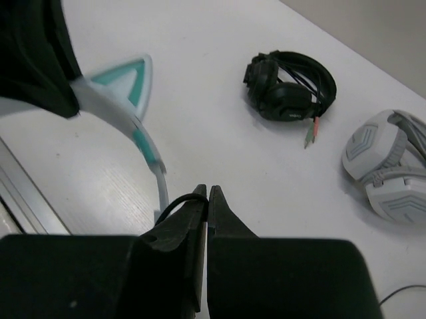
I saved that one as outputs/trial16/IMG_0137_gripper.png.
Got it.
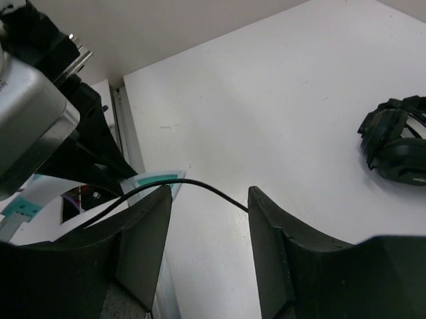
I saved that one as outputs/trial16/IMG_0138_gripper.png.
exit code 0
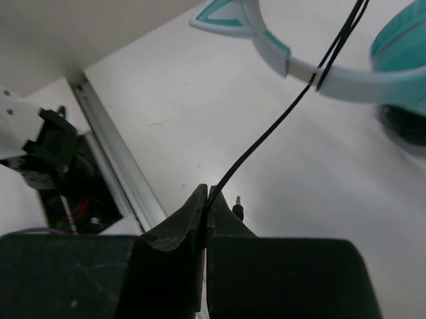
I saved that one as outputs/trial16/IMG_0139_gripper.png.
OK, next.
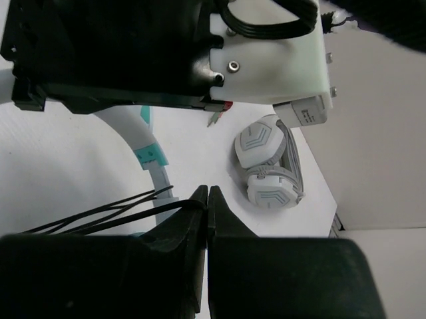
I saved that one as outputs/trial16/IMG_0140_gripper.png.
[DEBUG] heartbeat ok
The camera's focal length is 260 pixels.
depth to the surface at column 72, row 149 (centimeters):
30.2
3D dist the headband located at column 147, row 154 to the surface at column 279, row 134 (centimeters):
29.7
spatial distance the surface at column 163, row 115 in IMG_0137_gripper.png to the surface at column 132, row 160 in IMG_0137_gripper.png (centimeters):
9.7
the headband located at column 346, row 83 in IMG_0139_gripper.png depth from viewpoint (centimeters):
16.6
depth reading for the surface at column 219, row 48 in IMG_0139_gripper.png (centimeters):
54.9
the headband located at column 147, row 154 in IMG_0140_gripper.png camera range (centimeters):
22.4
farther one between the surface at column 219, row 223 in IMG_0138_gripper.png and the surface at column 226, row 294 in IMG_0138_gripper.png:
surface at column 219, row 223 in IMG_0138_gripper.png
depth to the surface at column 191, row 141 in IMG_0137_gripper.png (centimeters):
42.7
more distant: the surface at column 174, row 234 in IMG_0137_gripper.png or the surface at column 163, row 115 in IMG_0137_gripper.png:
surface at column 163, row 115 in IMG_0137_gripper.png
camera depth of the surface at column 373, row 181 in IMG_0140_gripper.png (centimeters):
71.2
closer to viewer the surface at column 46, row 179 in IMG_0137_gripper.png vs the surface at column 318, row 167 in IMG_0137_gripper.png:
surface at column 46, row 179 in IMG_0137_gripper.png
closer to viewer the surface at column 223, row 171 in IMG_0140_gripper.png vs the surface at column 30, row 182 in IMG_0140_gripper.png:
surface at column 30, row 182 in IMG_0140_gripper.png
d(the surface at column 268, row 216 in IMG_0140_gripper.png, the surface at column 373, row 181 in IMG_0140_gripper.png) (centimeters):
37.0
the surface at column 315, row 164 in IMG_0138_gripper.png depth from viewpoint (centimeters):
43.1
